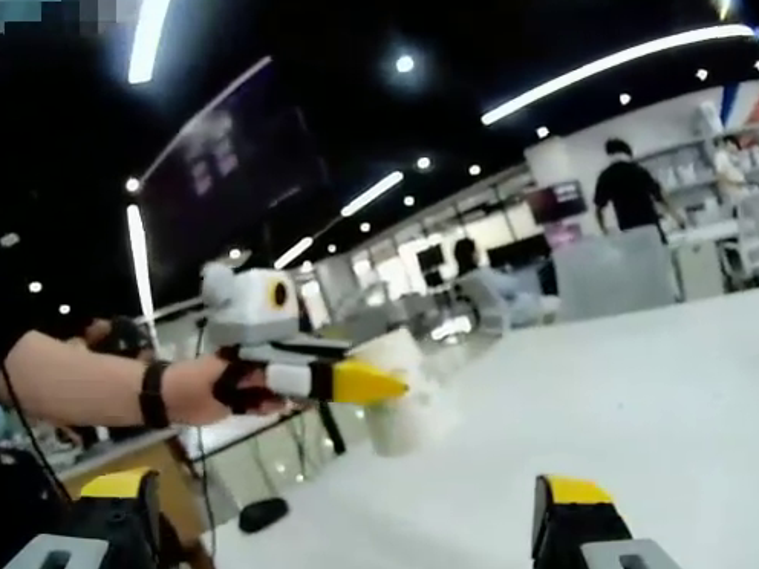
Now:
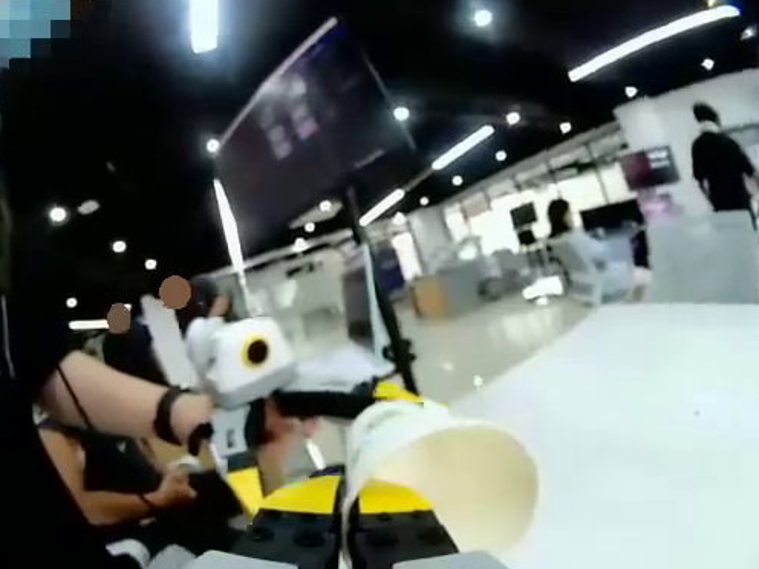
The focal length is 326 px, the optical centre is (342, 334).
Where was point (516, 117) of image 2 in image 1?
[427, 161]
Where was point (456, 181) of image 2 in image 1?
[364, 228]
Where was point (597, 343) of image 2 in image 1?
[511, 363]
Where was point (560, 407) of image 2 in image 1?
[481, 423]
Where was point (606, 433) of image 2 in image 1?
[532, 437]
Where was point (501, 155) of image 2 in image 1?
[409, 200]
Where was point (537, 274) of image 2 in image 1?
[445, 315]
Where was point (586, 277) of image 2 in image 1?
[495, 311]
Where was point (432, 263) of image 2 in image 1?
[339, 311]
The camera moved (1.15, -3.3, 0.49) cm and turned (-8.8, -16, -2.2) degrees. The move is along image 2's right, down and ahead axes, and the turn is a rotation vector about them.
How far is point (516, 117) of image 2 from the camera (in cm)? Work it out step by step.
Match in image 1: (427, 161)
Lens distortion: too large to triangulate
Depth ≈ 303.7 cm
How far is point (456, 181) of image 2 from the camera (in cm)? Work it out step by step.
Match in image 1: (364, 228)
Lens distortion: too large to triangulate
Depth ≈ 462.6 cm
